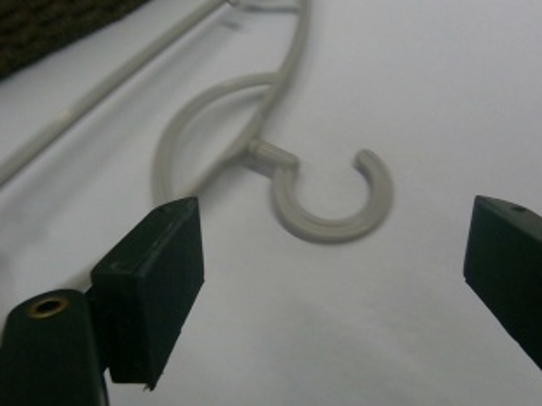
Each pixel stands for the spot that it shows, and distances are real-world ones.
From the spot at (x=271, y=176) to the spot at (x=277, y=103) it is 0.06 m.
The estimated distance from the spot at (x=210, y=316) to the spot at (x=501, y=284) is 0.13 m.
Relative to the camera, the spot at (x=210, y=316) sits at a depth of 0.18 m.
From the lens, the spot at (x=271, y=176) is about 0.22 m away.
